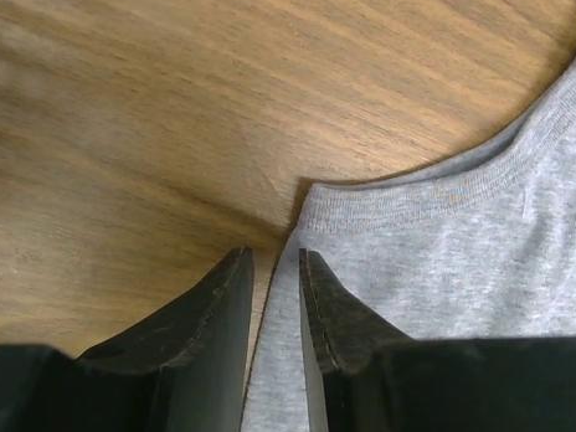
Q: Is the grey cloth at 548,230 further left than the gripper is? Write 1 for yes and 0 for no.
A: 0
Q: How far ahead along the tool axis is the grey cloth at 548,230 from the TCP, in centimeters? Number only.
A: 2.6
